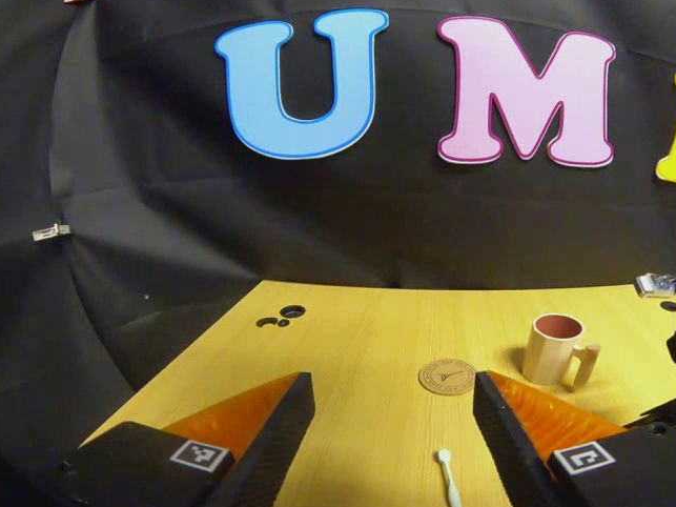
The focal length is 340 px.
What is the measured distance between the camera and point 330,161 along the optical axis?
60.2 centimetres

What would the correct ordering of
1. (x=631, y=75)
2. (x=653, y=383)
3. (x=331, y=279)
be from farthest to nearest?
(x=331, y=279), (x=631, y=75), (x=653, y=383)

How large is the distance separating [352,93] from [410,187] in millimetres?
224

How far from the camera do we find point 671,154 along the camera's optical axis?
0.408m

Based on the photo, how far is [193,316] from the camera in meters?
0.772

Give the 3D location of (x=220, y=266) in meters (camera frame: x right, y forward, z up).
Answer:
(-0.284, 0.776, -0.039)

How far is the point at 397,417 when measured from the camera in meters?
0.395

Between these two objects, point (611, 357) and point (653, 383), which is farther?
point (611, 357)

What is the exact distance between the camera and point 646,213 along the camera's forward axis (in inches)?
19.31

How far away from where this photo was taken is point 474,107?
0.489 metres

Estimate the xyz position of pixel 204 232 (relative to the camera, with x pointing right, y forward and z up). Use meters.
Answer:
(-0.310, 0.732, 0.047)

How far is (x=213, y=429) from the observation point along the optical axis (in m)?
0.102

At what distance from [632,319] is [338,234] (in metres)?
0.671

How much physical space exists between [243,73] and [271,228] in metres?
0.368

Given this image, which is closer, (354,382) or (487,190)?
(354,382)

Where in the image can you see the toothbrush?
[453,501]

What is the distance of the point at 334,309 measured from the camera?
2.239 ft

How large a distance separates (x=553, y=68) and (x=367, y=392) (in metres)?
0.683
